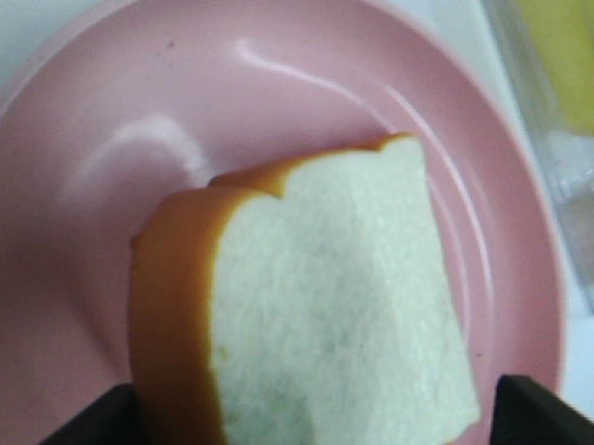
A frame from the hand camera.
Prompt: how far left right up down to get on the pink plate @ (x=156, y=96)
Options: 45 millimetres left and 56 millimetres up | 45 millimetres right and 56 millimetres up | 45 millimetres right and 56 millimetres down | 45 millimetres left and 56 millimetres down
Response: 45 millimetres left and 56 millimetres up

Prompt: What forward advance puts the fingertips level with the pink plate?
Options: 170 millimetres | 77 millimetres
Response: 77 millimetres

